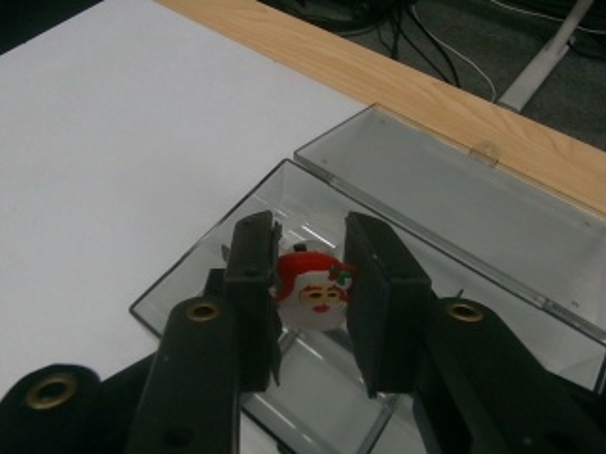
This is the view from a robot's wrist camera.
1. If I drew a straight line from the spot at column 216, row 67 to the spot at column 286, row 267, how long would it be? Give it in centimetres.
31.2
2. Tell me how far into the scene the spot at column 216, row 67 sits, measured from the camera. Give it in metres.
0.355
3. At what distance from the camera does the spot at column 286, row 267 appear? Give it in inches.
3.6
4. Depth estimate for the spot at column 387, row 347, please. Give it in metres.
0.079
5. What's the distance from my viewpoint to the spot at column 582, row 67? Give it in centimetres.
154.2
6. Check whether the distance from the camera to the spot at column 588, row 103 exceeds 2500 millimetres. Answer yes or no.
No
